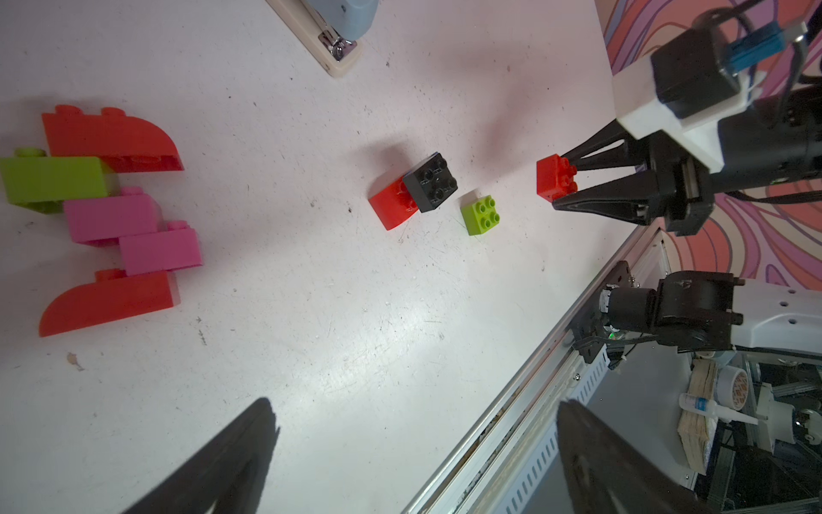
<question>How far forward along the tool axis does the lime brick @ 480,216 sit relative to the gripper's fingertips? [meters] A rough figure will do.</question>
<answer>0.23 m</answer>
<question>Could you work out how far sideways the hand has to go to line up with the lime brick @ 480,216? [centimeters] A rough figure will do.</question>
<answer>right: 7 cm</answer>
